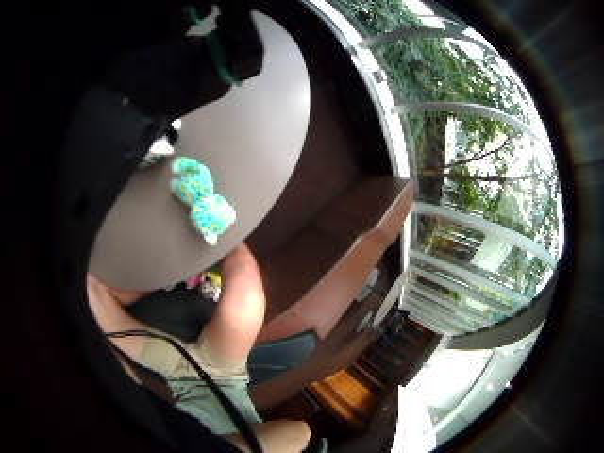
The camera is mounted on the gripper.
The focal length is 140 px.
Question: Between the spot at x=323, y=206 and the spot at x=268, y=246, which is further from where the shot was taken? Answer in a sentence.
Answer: From the camera's viewpoint, the farther of the spot at x=268, y=246 and the spot at x=323, y=206 is the spot at x=323, y=206.

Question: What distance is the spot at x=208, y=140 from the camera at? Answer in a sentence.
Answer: Along the camera's viewing axis, the spot at x=208, y=140 is 250 mm out.

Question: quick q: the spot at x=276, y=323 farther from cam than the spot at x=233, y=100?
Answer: Yes

